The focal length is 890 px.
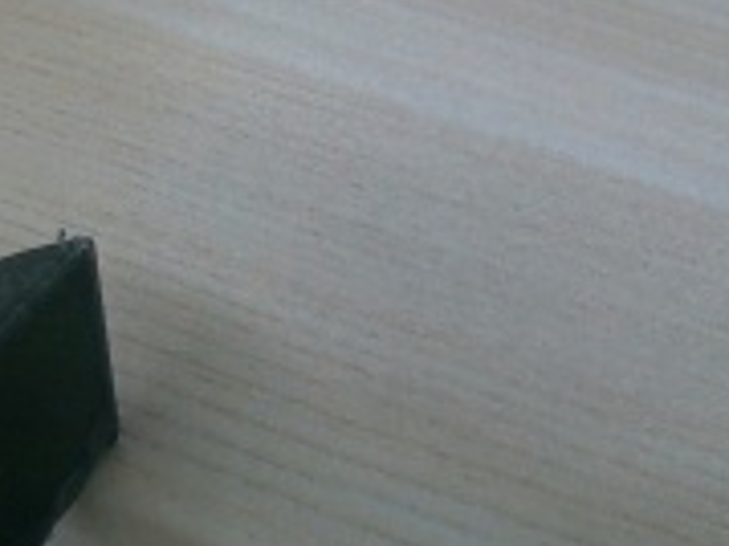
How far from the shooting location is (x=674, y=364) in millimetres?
97

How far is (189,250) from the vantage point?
0.358 feet

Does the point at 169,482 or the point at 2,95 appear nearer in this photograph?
the point at 169,482

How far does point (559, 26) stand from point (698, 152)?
0.086ft

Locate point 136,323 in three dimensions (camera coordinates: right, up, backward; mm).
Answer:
(-26, -6, -106)

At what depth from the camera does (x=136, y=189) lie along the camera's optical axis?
113 millimetres

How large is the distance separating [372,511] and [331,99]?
0.171ft

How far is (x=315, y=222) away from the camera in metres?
0.11

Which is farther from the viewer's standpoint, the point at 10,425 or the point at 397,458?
the point at 397,458

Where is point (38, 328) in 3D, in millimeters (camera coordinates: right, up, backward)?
(-26, -4, -74)

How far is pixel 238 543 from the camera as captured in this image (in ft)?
0.31

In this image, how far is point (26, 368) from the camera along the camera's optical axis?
0.237ft

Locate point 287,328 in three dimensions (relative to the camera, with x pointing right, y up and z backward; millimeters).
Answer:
(-9, -6, -104)

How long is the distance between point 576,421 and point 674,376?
12mm

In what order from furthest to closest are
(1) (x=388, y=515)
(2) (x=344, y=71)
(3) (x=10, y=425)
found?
(2) (x=344, y=71), (1) (x=388, y=515), (3) (x=10, y=425)

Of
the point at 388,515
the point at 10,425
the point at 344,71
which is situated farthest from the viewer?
the point at 344,71

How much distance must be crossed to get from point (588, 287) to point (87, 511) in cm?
6.0

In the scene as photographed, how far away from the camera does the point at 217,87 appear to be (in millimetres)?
118

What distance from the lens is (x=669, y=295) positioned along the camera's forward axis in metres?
0.10

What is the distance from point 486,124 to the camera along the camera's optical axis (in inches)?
4.42

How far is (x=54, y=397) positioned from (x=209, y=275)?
0.03 metres

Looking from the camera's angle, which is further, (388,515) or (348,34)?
(348,34)
